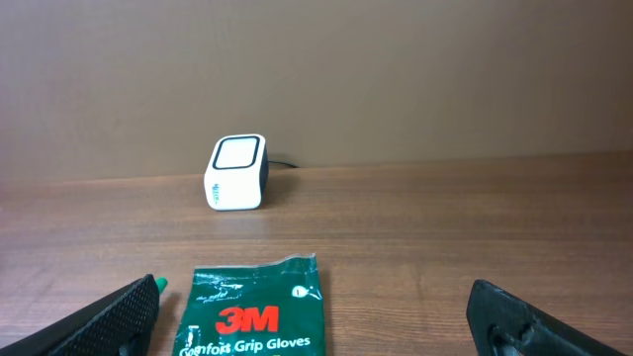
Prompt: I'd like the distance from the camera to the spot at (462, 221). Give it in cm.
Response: The spot at (462, 221) is at a depth of 43.4 centimeters.

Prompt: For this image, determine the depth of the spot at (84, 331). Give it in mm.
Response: The range from the camera to the spot at (84, 331) is 65 millimeters.

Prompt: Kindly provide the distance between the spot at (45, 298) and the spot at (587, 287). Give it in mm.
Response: In the real scene, the spot at (45, 298) and the spot at (587, 287) are separated by 591 millimeters, point to point.

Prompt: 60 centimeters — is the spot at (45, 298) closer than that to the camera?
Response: Yes

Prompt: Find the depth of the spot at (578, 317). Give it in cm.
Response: The z-distance from the camera to the spot at (578, 317) is 28.4 centimeters.

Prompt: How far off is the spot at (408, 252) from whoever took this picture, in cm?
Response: The depth of the spot at (408, 252) is 38.5 centimeters.

